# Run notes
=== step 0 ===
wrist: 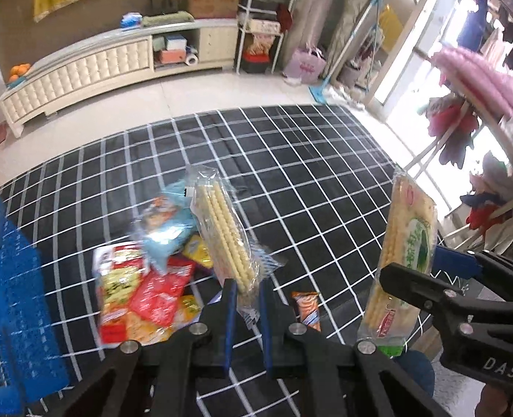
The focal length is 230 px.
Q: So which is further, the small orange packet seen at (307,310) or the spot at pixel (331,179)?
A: the spot at pixel (331,179)
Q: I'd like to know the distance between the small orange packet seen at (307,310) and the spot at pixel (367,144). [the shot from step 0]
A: about 448 millimetres
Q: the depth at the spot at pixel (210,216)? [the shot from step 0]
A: about 130 millimetres
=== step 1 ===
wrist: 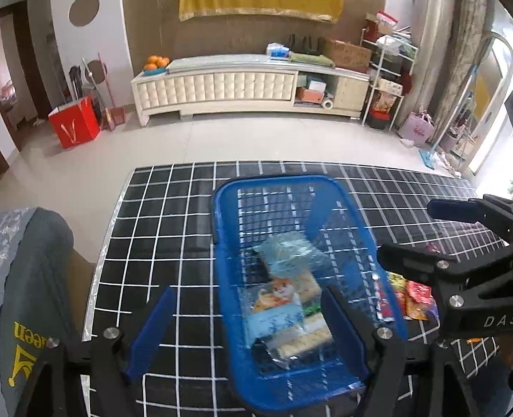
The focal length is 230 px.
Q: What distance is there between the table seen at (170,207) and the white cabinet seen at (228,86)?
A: about 1272 millimetres
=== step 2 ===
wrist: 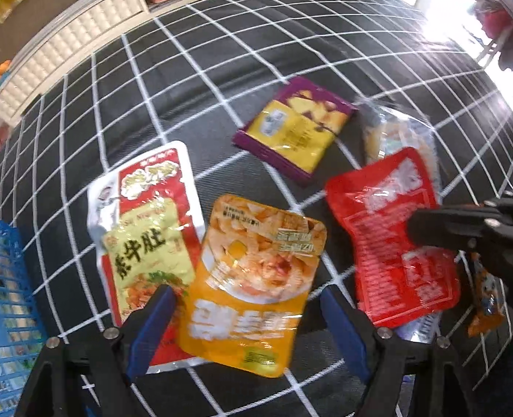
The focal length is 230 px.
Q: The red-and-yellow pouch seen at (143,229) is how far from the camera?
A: about 127 millimetres
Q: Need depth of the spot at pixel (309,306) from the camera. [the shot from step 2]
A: about 118 millimetres
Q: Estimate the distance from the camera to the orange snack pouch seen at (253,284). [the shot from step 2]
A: about 108 millimetres
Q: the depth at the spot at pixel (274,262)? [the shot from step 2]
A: about 110 millimetres
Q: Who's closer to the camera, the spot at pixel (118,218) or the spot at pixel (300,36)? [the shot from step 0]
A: the spot at pixel (118,218)
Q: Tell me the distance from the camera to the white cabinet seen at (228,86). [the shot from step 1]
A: about 1376 millimetres
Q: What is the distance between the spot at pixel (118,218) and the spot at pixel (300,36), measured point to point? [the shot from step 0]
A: about 1785 millimetres
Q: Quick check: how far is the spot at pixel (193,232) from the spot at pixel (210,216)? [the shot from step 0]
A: about 159 millimetres
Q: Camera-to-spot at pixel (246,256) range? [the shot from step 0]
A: about 119 millimetres
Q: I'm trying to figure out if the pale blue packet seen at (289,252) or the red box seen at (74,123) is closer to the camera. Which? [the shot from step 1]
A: the pale blue packet
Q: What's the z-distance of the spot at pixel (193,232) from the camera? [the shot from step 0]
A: about 277 millimetres
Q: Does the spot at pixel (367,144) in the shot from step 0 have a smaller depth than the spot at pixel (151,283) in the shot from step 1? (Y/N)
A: N
